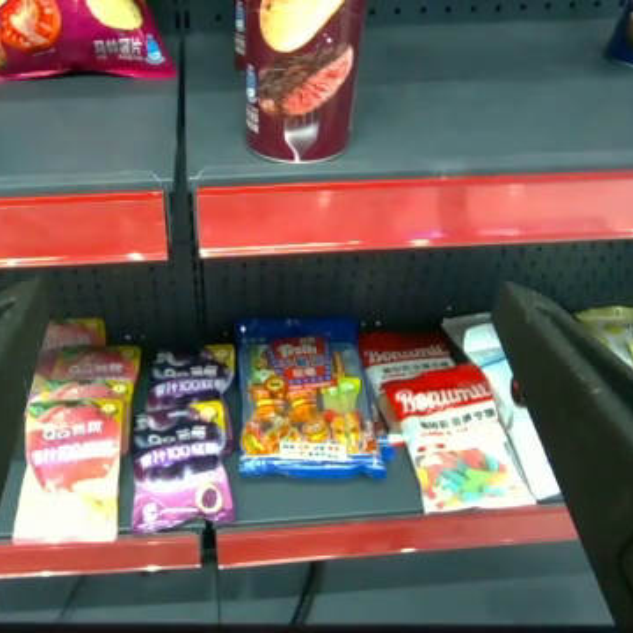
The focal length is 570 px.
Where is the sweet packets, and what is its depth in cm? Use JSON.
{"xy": [312, 396], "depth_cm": 69.0}
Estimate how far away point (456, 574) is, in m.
0.97
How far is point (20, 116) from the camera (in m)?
0.41
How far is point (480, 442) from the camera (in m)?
0.64
